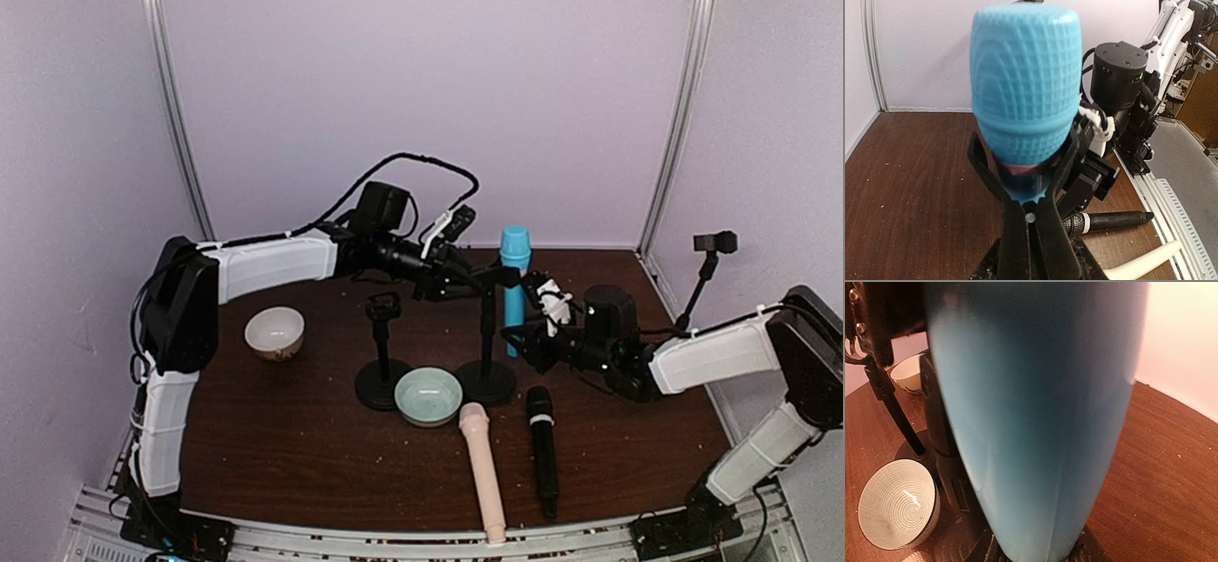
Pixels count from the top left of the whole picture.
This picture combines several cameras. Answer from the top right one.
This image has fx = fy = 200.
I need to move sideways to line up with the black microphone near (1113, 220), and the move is thirteen centimetres right.
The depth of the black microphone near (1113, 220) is thirty-one centimetres.
